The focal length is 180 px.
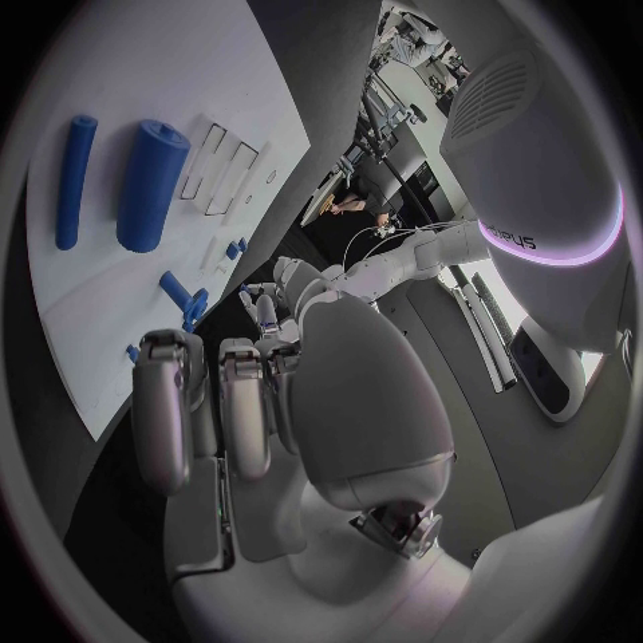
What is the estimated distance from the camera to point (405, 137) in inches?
43.95

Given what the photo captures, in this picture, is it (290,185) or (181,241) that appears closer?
(181,241)

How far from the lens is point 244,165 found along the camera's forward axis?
14.5 centimetres

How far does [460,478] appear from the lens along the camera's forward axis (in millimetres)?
911

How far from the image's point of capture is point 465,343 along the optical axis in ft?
4.445

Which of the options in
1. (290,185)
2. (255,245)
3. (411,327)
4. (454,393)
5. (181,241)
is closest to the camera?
(181,241)

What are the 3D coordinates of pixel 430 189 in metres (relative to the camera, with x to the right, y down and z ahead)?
(1.860, -1.731, 2.318)

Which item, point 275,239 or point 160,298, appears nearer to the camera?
point 160,298

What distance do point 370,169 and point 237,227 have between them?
61.56 inches

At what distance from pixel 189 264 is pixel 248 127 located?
0.155m

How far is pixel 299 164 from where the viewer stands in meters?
0.341

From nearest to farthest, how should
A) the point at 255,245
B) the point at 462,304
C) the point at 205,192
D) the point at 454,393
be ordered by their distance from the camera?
the point at 205,192, the point at 255,245, the point at 462,304, the point at 454,393

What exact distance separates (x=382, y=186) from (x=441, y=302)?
4.043ft

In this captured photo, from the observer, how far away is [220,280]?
14.50 inches

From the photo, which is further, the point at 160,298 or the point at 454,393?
the point at 454,393

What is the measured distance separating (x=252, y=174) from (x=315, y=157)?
0.284 m

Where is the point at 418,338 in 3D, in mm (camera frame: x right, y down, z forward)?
(1163, 159, 1877)

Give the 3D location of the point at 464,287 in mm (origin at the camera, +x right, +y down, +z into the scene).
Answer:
(568, -104, 557)

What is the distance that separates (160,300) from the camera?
17.0 centimetres

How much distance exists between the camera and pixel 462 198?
2.152 metres

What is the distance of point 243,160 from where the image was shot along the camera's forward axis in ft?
0.450

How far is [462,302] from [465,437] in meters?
1.101

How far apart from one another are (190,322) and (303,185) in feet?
1.430
